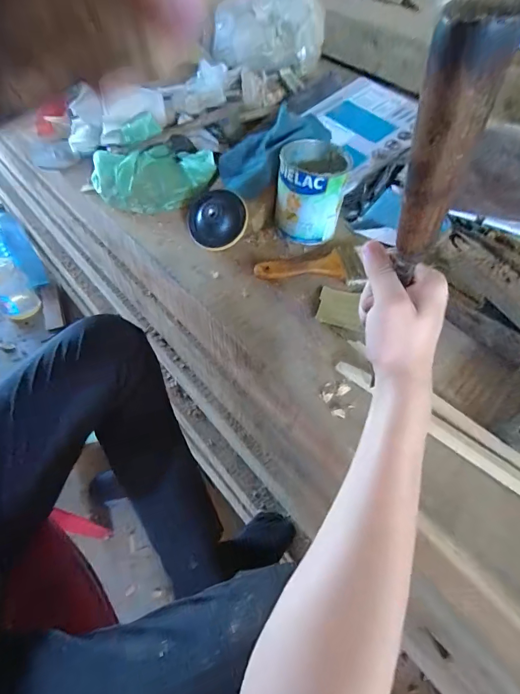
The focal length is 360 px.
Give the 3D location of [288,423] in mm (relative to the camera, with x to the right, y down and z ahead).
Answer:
(36, 97, 461)

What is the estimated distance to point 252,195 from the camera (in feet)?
1.785

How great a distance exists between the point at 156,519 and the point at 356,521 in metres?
0.421

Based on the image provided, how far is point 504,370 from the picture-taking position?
0.432m

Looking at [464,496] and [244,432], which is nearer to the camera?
[464,496]

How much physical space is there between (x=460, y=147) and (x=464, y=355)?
1.058 feet

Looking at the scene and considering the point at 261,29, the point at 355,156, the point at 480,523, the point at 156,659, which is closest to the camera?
the point at 156,659

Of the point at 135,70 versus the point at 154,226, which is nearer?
the point at 135,70

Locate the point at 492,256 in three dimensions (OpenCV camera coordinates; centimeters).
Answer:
(36.1, -14.1, 56.0)

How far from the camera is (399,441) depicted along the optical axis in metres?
0.250

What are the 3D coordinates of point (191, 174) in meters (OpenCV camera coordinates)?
(-0.110, -0.278, 0.583)

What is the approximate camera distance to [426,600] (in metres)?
0.413

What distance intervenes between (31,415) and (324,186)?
1.612ft

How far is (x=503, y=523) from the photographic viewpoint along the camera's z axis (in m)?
0.333

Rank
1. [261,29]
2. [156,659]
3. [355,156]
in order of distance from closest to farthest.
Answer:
1. [156,659]
2. [355,156]
3. [261,29]

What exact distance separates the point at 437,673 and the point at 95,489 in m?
0.788

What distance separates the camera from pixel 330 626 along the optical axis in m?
0.201

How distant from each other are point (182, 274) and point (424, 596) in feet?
1.621

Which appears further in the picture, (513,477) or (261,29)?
(261,29)

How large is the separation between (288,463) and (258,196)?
40.4 centimetres

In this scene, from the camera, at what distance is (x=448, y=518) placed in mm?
332

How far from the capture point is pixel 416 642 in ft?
1.627

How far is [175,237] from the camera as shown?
553 millimetres
